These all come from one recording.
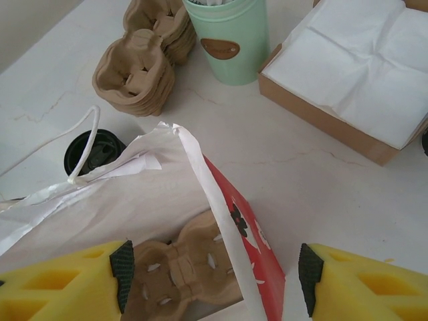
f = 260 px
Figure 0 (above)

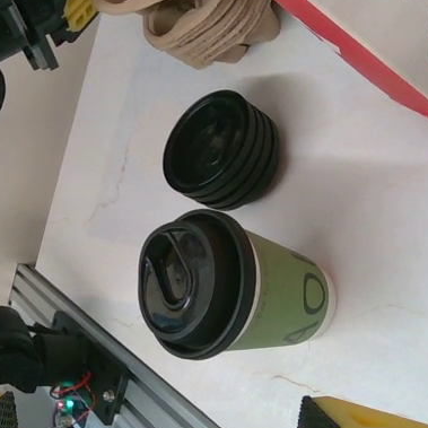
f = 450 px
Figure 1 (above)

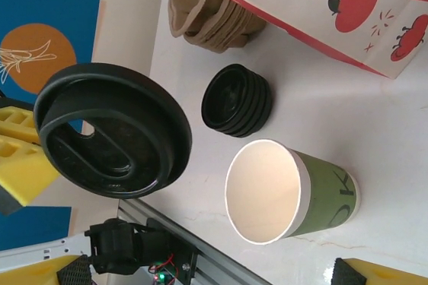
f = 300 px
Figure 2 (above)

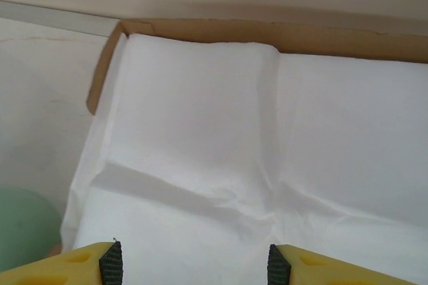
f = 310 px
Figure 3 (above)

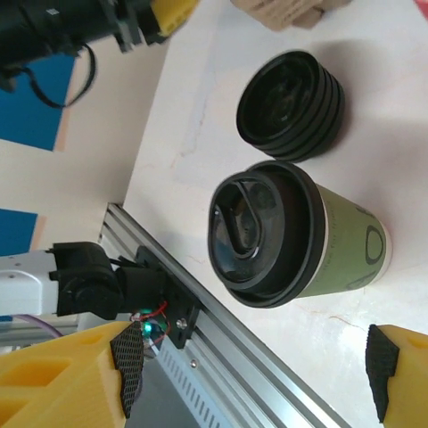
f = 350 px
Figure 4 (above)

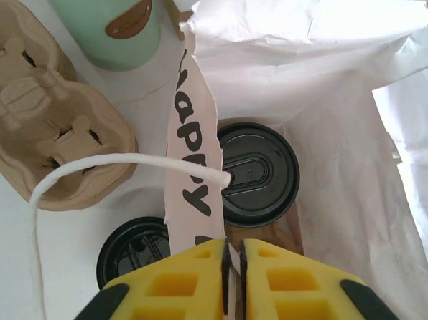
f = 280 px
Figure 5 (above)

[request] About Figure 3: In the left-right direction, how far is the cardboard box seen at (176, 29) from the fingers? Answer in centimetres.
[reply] left by 1.2cm
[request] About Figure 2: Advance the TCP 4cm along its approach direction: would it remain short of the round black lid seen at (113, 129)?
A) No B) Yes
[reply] B) Yes
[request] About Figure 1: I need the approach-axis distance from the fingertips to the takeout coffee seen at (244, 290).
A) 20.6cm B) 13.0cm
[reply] B) 13.0cm
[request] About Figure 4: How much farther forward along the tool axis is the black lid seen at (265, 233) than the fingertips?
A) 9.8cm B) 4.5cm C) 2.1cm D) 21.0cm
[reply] A) 9.8cm
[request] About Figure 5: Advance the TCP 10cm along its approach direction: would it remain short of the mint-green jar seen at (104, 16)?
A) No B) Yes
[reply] B) Yes
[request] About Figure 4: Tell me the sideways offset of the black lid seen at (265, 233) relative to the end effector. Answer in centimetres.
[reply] right by 0.6cm
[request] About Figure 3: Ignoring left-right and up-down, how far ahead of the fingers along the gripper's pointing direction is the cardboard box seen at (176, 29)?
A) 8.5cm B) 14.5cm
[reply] B) 14.5cm
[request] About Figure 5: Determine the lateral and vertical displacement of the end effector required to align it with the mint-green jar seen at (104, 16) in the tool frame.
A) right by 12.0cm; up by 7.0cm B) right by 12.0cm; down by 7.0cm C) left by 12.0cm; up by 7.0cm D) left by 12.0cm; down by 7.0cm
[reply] C) left by 12.0cm; up by 7.0cm
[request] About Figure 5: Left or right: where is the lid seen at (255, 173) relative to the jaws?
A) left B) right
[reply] B) right
